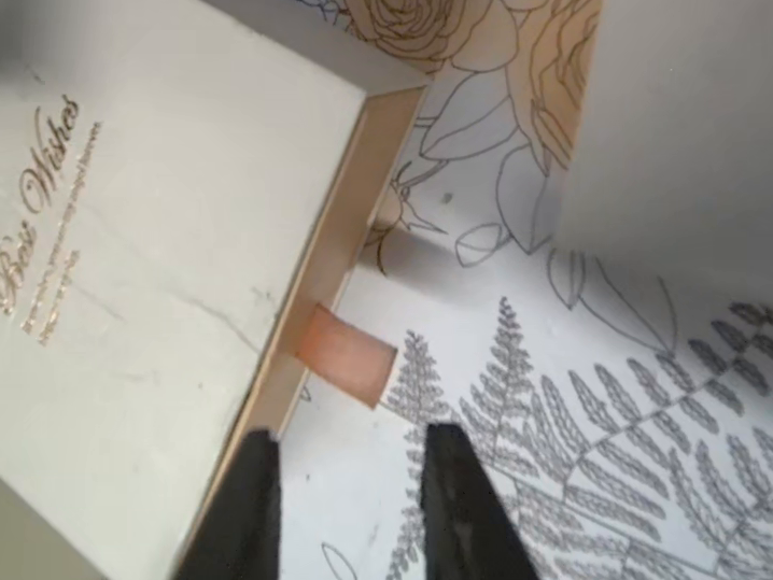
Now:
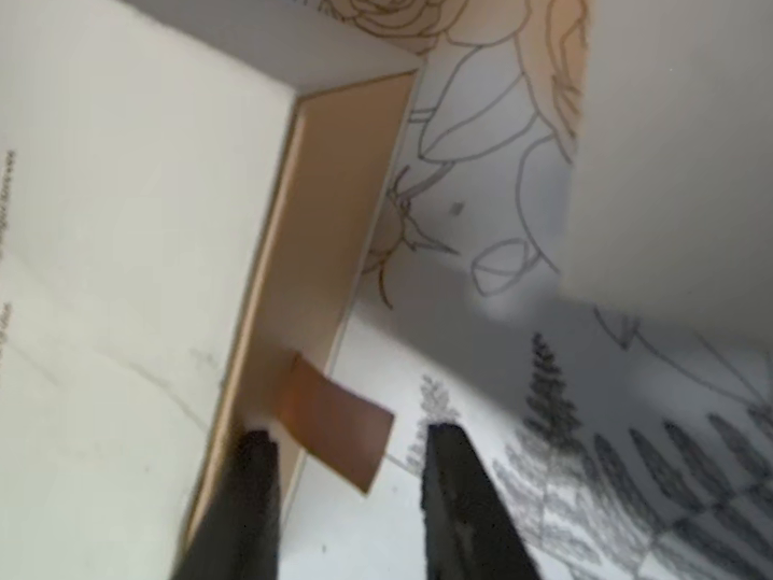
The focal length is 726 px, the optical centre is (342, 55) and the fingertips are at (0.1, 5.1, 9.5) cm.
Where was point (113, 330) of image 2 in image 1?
[183, 272]
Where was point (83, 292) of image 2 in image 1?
[153, 242]
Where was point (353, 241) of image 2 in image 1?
[365, 218]
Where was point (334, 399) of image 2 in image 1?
[347, 339]
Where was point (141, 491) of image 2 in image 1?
[192, 405]
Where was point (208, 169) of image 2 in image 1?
[285, 146]
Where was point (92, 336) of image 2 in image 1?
[158, 279]
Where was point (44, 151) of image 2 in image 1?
[129, 125]
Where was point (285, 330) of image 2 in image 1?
[315, 283]
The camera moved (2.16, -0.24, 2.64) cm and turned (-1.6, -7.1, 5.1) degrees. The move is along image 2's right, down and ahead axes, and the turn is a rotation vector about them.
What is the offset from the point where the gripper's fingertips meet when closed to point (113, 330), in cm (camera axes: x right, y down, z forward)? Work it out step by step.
Same point in image 1: (183, 272)
Lens distortion: small
With the camera's turn undone = (183, 272) rotated by (1.6, 7.1, -5.1) degrees = (294, 255)
Shift in x = 294 - 113 = 181 px
Pixels from centre = 294 - 342 = -48 px
Depth = (focal length * move right - pixels from centre * move ahead) / shift = (726 * 2.16 - (-48) * 2.64) / 181 = (1568.16 - (-126.72)) / 181 = 1694.88 / 181 = 9.4 cm
Right of the camera: about -3.0 cm
Down from the camera: about 3.3 cm
Offset = (right, down, depth) - fingertips = (-3.0, 3.3, 9.4) - (0.1, 5.1, 9.5) = (-3.1, -1.8, -0.1) cm
Between the fingers? maybe
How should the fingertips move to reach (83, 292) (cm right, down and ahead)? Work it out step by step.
Same point in image 1: (153, 242)
Lens distortion: small
With the camera's turn undone = (153, 242) rotated by (1.6, 7.1, -5.1) degrees = (263, 228)
Shift in x = 263 - 83 = 180 px
Pixels from centre = 263 - 342 = -79 px
Depth = (focal length * move right - pixels from centre * move ahead) / shift = (726 * 2.16 - (-79) * 2.64) / 180 = (1568.16 - (-208.56)) / 180 = 1776.72 / 180 = 9.9 cm
Right of the camera: about -3.5 cm
Down from the camera: about 3.0 cm
Offset = (right, down, depth) - fingertips = (-3.5, 3.0, 9.9) - (0.1, 5.1, 9.5) = (-3.6, -2.1, 0.4) cm
Between the fingers? maybe
